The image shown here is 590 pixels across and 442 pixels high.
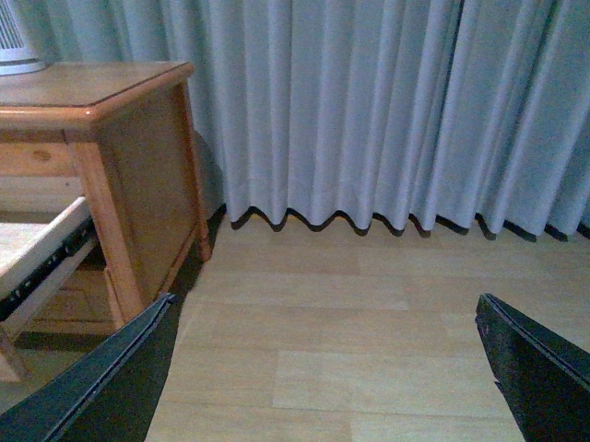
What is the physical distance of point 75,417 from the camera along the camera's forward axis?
2.40 inches

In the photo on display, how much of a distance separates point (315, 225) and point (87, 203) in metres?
0.699

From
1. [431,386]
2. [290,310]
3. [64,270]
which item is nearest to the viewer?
[64,270]

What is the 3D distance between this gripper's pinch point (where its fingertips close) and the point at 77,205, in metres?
0.523

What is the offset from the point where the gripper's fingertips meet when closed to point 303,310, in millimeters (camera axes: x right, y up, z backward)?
(12, -178, -763)

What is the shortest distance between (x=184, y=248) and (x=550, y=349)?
2.540ft

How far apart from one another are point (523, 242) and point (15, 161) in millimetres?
1260

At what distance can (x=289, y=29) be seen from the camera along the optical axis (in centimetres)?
84.6

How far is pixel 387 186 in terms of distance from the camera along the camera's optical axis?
107.9 centimetres

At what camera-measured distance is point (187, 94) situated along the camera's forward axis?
781 millimetres

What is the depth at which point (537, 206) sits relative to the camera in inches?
40.47

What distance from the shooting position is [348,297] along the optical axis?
2.962ft

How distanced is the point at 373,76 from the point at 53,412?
3.111 ft

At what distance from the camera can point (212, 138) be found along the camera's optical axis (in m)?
1.004

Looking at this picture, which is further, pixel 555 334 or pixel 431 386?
pixel 431 386

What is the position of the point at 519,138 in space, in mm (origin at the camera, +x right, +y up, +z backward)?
(576, 224, -935)

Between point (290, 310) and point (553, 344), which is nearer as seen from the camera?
point (553, 344)

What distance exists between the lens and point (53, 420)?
59mm

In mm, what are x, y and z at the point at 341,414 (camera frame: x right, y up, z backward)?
(81, -331, -637)

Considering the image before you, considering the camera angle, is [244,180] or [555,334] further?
[244,180]

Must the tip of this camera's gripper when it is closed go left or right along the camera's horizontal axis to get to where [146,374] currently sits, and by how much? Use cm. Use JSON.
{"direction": "left", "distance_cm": 4.1}

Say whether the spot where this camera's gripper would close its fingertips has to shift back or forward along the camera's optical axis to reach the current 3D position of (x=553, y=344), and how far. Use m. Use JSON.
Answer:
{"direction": "back", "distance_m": 0.023}

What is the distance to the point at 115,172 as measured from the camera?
513 millimetres

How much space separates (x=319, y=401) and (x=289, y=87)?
710mm

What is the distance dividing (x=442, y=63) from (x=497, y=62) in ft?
0.425

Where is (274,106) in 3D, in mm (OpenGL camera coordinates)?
(-53, 301, -925)

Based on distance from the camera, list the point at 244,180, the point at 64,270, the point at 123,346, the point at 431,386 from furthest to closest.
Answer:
1. the point at 244,180
2. the point at 431,386
3. the point at 64,270
4. the point at 123,346
